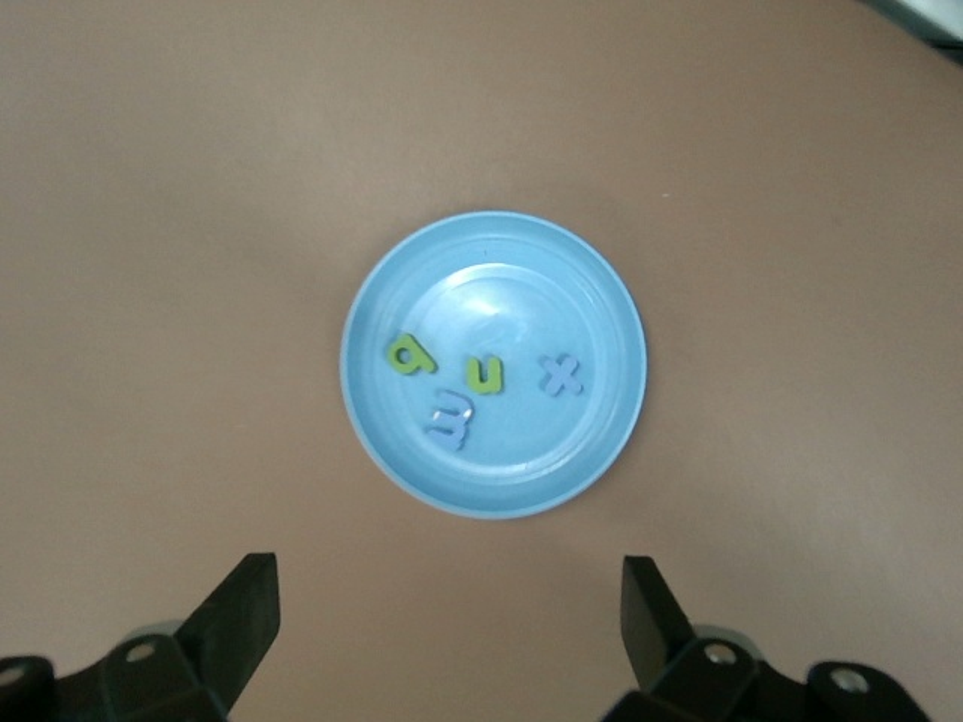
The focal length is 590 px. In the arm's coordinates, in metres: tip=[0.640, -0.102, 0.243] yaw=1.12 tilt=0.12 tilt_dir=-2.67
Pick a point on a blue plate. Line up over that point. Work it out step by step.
Blue plate: at (492, 346)
Going straight down, the gripper lands at: (506, 452)
Error right in the picture: about -0.008 m
Error up in the picture: about 0.072 m
Picture right, in the arm's axes = (cos(yaw), sin(yaw)) = (cos(1.12), sin(1.12)) = (0.436, 0.900)
Picture up, in the arm's axes = (-sin(yaw), cos(yaw)) = (-0.900, 0.436)
Move = error right * picture right + error up * picture up = -0.008 * (0.436, 0.900) + 0.072 * (-0.900, 0.436) = (-0.068, 0.024) m
Target = tip + move = (0.640, -0.102) + (-0.068, 0.024) = (0.572, -0.078) m
Length of the move = sqrt((-0.068)^2 + 0.024^2) = 0.072 m
Already lined up (within 0.02 m)? 0.072 >= 0.02, so no
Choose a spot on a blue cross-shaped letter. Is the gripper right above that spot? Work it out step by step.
Blue cross-shaped letter: at (560, 369)
Going straight down, the gripper lands at: (506, 452)
Error right in the picture: about 0.037 m
Error up in the picture: about 0.056 m
Picture right, in the arm's axes = (cos(yaw), sin(yaw)) = (cos(1.12), sin(1.12)) = (0.436, 0.900)
Picture up, in the arm's axes = (-sin(yaw), cos(yaw)) = (-0.900, 0.436)
Move = error right * picture right + error up * picture up = 0.037 * (0.436, 0.900) + 0.056 * (-0.900, 0.436) = (-0.034, 0.058) m
Target = tip + move = (0.640, -0.102) + (-0.034, 0.058) = (0.606, -0.044) m
Length of the move = sqrt((-0.034)^2 + 0.058^2) = 0.067 m
Lined up (within 0.02 m)? 0.067 >= 0.02, so no
